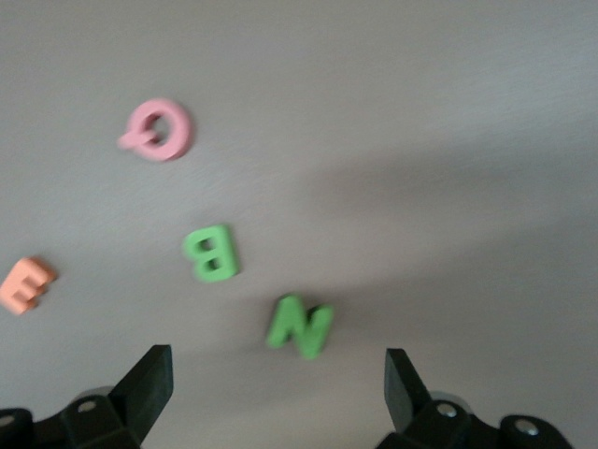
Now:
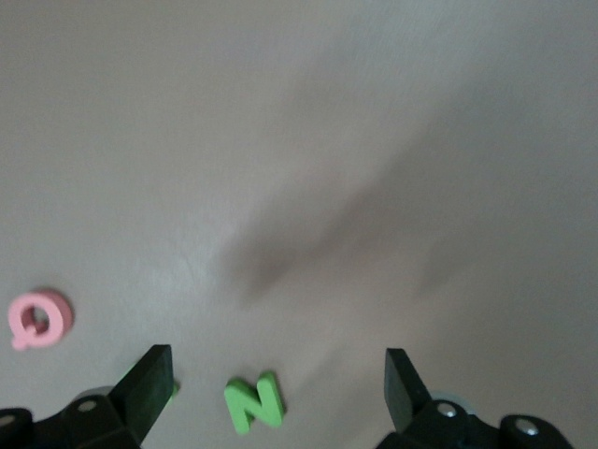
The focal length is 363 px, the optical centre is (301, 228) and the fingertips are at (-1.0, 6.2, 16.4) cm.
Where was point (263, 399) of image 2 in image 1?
[313, 328]
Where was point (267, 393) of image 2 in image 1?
[321, 324]
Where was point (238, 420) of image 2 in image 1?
[277, 332]
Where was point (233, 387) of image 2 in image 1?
[292, 300]
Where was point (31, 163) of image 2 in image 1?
out of view
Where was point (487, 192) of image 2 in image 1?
out of view
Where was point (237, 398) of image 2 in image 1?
[292, 314]
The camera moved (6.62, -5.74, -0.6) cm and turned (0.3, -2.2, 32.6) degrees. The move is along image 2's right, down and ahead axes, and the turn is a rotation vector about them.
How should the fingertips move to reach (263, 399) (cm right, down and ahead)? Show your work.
In image 1: (313, 328)
Lens distortion: small
Corrected for the turn = (313, 328) rotated by (-0.3, 2.2, -32.6) degrees = (379, 304)
Parallax in x = 379 − 263 = 116 px
Pixels from centre = 379 − 301 = 78 px
Depth = (focal length × move right − pixels from centre × move ahead) ÷ parallax = (363 × 6.62 − 78 × (-0.6)) ÷ 116 = (2403.06 − (-46.8)) ÷ 116 = 2449.86 ÷ 116 = 21.1 cm
Right of the camera = (x − centre x) × depth ÷ focal length = (263 − 301) × 21.1 ÷ 363 = -2.2 cm
Down from the camera = (y − centre y) × depth ÷ focal length = (399 − 228) × 21.1 ÷ 363 = 9.9 cm
Offset = (right, down, depth) − fingertips = (-2.2, 9.9, 21.1) − (-1.0, 6.2, 16.4) = (-1.2, 3.7, 4.7) cm
If I closed now, would that point be between the fingertips? no
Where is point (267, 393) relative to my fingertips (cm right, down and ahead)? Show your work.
In image 1: (321, 324)
Lens distortion: small
Corrected for the turn = (321, 324) rotated by (-0.3, 2.2, -32.6) degrees = (384, 297)
Parallax in x = 384 − 267 = 117 px
Pixels from centre = 384 − 301 = 83 px
Depth = (focal length × move right − pixels from centre × move ahead) ÷ parallax = (363 × 6.62 − 83 × (-0.6)) ÷ 117 = (2403.06 − (-49.8)) ÷ 117 = 2452.86 ÷ 117 = 21.0 cm
Right of the camera = (x − centre x) × depth ÷ focal length = (267 − 301) × 21.0 ÷ 363 = -2.0 cm
Down from the camera = (y − centre y) × depth ÷ focal length = (393 − 228) × 21.0 ÷ 363 = 9.5 cm
Offset = (right, down, depth) − fingertips = (-2.0, 9.5, 21.0) − (-1.0, 6.2, 16.4) = (-1.0, 3.3, 4.6) cm
If I closed now, would that point be between the fingertips? no
